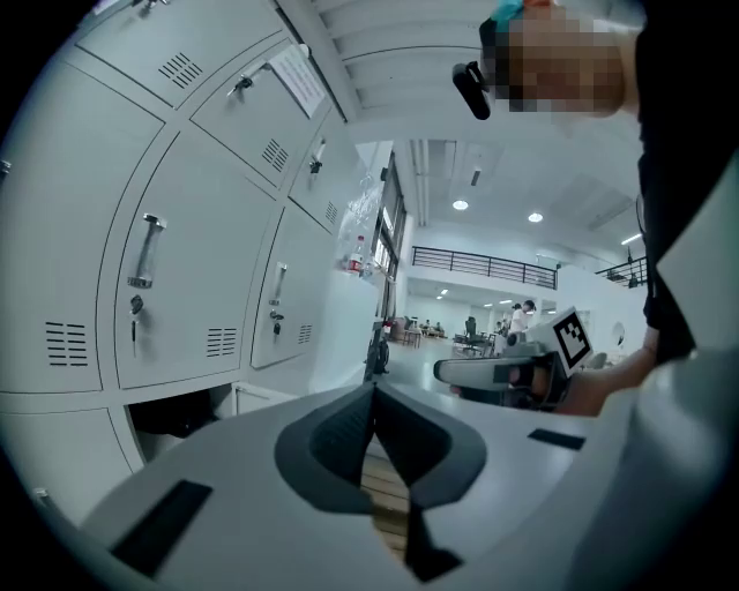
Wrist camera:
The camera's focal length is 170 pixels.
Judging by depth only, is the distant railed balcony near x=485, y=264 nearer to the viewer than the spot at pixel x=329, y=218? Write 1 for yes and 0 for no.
0

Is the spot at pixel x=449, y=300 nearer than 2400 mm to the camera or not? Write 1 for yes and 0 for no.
0

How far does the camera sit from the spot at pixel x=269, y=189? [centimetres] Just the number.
34.6

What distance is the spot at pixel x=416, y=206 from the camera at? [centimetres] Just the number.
542.1

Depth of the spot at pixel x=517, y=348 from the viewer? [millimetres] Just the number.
177

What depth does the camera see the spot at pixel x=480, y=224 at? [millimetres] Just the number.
5287

